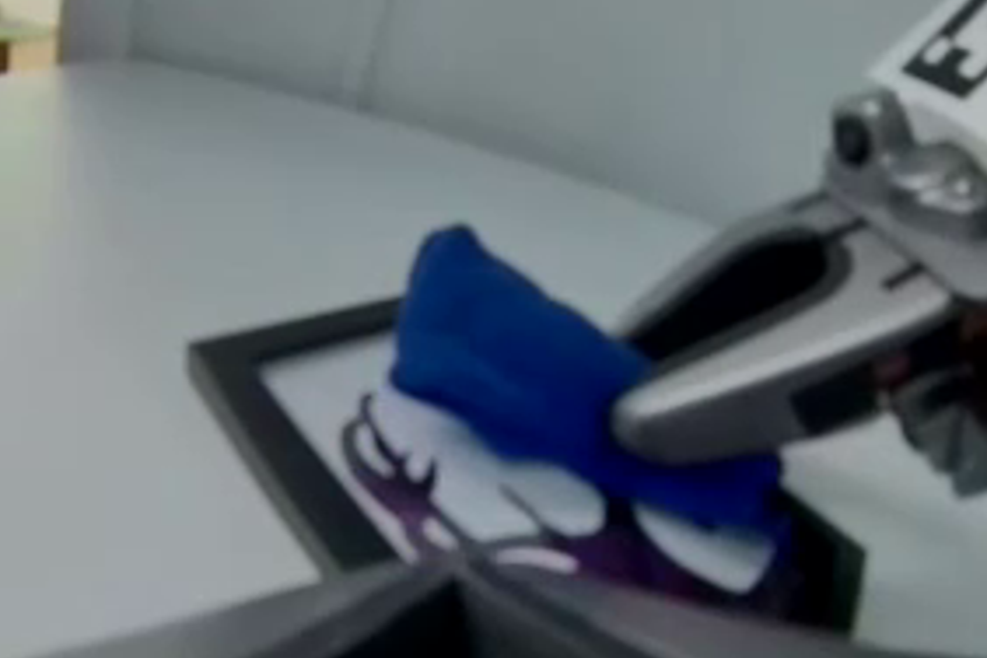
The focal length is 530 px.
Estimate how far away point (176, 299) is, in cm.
19.3
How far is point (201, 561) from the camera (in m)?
0.112
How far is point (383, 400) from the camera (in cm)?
16.8
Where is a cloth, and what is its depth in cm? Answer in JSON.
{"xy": [512, 358], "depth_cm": 15.1}
